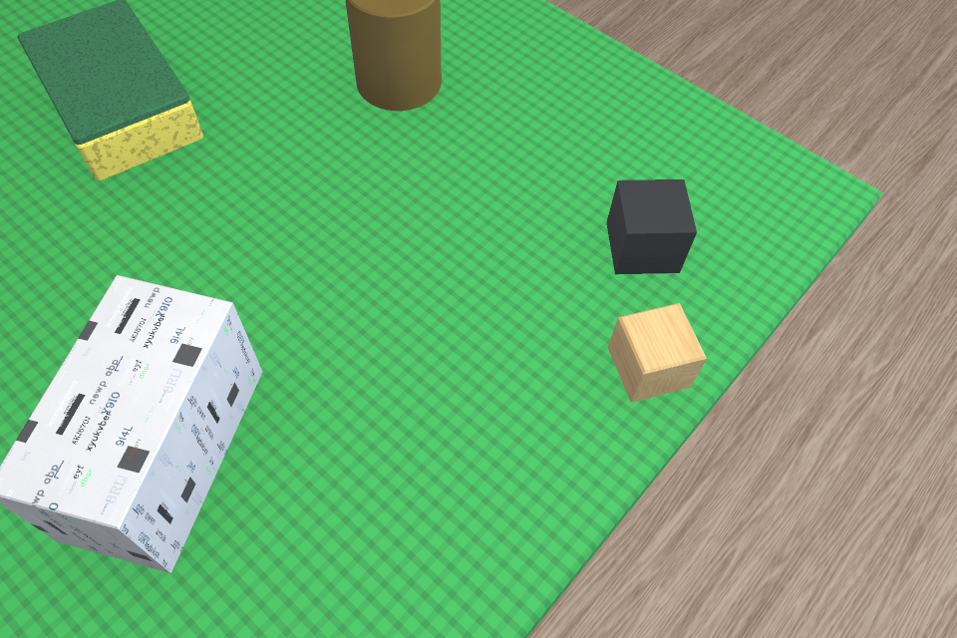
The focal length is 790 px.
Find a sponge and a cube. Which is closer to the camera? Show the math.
Sponge: at (112, 88), depth ≈ 50.5 cm
Cube: at (650, 226), depth ≈ 45.6 cm
Compare the depths: 45.6 < 50.5
Closer: cube
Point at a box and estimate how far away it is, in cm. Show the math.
Position in the image: (134, 425)
Edges: (73, 545), (188, 292)
Size in the image = √((188 − 73)² + (545 − 292)²) = 278 px
Physical size ≈ 13.1 cm
Depth = focal length × physical size / size in the image = 790 × 13.1 / 278 = 37.2 cm
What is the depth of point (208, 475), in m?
0.403
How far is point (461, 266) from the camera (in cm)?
48.8
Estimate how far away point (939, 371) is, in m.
1.335
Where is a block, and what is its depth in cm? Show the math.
Position in the image: (656, 352)
Edges: (614, 362), (698, 341)
Size in the image = √((698 − 614)² + (362 − 341)²) = 87 px
Physical size ≈ 4.7 cm
Depth = focal length × physical size / size in the image = 790 × 4.7 / 87 = 42.7 cm
